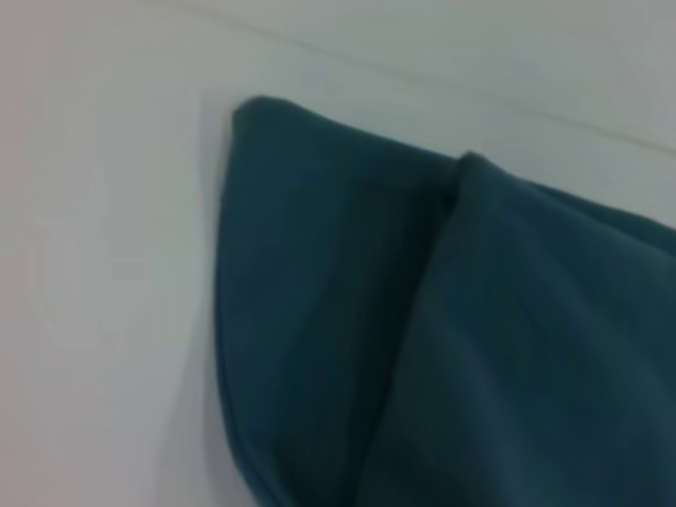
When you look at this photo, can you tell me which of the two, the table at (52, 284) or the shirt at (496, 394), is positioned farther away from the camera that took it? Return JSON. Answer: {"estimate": "shirt"}
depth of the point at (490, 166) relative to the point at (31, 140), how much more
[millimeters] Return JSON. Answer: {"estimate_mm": 64}
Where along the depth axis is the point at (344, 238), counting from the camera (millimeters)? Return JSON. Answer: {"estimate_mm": 291}
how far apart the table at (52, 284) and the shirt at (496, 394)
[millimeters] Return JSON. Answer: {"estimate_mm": 141}
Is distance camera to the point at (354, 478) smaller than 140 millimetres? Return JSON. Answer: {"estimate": false}
